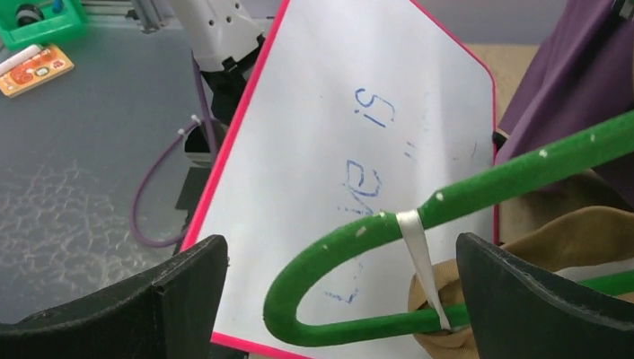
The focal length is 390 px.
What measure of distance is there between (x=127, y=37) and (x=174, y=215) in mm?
405

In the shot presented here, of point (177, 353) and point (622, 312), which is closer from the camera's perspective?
point (622, 312)

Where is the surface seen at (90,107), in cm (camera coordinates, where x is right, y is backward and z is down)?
(-34.2, -61.9, -10.9)

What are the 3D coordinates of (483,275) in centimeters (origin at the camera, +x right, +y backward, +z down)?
(5.1, -11.5, 3.0)

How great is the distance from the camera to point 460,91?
0.463m

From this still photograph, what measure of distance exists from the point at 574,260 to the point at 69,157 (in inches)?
23.87

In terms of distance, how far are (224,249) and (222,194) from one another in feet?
0.365

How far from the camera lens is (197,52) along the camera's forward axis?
40.8 cm

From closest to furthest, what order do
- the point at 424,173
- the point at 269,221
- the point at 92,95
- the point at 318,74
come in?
the point at 269,221
the point at 318,74
the point at 424,173
the point at 92,95

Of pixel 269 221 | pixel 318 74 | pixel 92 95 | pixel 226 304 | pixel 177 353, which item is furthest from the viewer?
pixel 92 95

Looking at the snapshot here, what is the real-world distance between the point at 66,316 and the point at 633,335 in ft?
0.320

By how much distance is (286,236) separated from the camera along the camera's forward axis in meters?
0.270

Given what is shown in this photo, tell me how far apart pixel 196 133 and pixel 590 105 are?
1.538 feet

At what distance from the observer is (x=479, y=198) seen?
0.109 meters

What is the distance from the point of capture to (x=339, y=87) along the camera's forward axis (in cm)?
34.9

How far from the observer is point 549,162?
0.340 ft

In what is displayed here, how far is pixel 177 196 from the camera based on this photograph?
505mm

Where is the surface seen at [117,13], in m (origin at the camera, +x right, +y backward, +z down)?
(-0.370, -0.765, -0.307)

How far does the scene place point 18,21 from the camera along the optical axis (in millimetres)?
714

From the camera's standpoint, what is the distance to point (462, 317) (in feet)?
0.524

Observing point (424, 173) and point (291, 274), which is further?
point (424, 173)

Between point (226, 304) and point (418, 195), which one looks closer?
point (226, 304)
